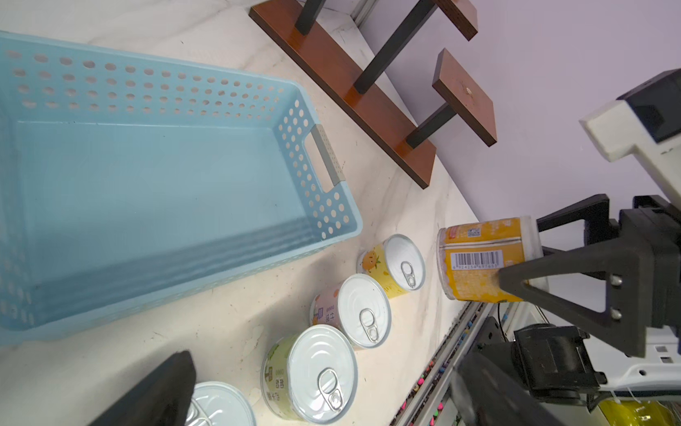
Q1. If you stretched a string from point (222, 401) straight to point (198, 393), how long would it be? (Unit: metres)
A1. That's roughly 0.018 m.

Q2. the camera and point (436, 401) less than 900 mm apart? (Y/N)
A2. Y

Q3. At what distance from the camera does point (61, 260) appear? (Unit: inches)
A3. It's 8.6 in away.

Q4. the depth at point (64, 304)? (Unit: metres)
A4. I'd say 0.209 m.

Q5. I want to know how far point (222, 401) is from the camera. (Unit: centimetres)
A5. Its depth is about 19.8 cm.

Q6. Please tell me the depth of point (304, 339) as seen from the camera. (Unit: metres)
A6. Close to 0.252 m.

